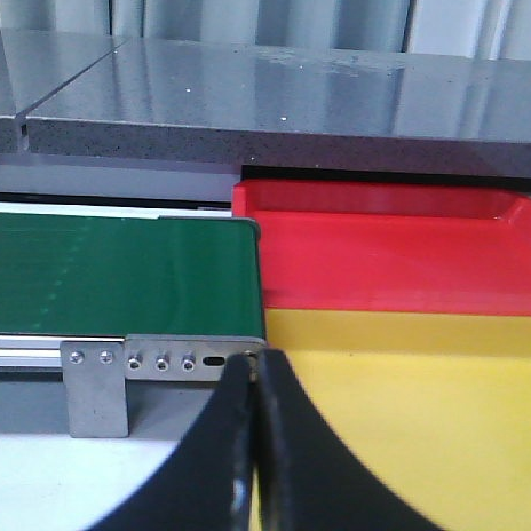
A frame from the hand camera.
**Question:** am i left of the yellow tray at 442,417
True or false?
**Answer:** true

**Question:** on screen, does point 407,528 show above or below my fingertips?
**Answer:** below

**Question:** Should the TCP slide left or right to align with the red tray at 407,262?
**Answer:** right

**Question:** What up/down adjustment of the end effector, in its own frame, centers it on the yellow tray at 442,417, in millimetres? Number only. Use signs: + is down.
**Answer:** +157

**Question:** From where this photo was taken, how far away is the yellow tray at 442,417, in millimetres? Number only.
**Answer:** 356

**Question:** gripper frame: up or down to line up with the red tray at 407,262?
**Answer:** down

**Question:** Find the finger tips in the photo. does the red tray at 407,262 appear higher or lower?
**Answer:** higher

